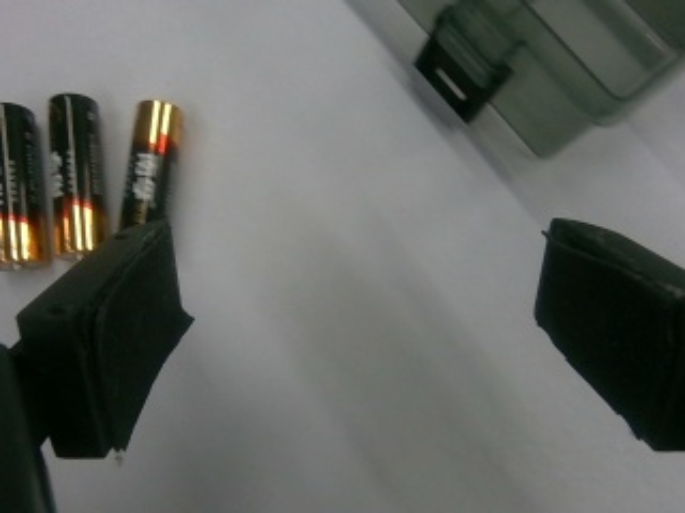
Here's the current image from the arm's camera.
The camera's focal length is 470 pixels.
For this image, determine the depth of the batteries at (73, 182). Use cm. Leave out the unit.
13.1
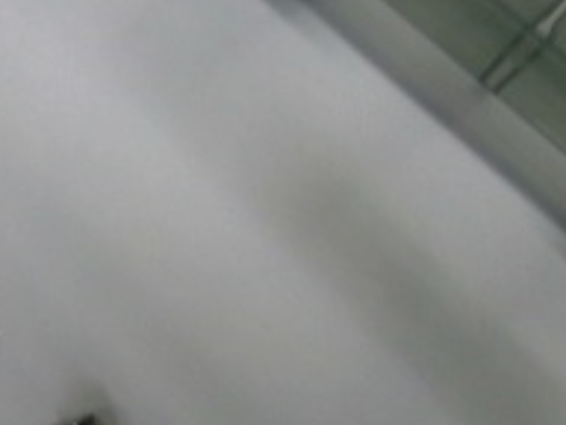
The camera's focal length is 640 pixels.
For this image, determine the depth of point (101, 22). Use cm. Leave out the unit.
16.6
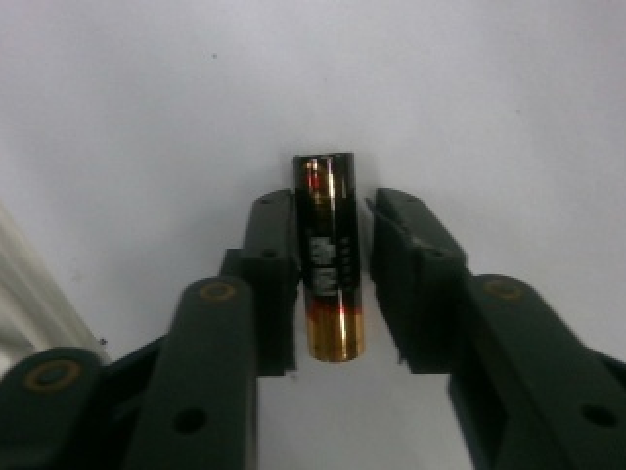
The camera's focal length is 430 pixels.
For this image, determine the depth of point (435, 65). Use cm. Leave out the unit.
10.1
